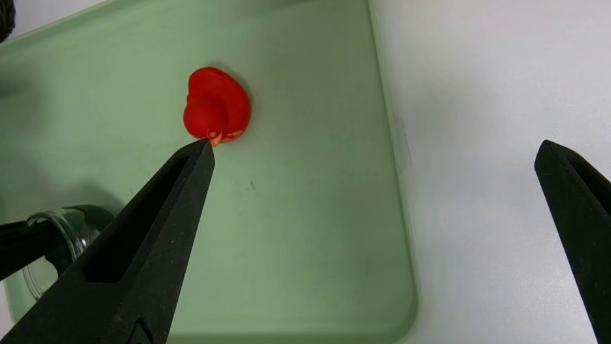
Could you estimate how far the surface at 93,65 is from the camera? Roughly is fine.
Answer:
I'd estimate 0.36 metres.
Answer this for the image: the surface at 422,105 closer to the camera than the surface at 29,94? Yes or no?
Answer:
yes
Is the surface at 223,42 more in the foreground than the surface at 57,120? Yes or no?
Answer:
yes
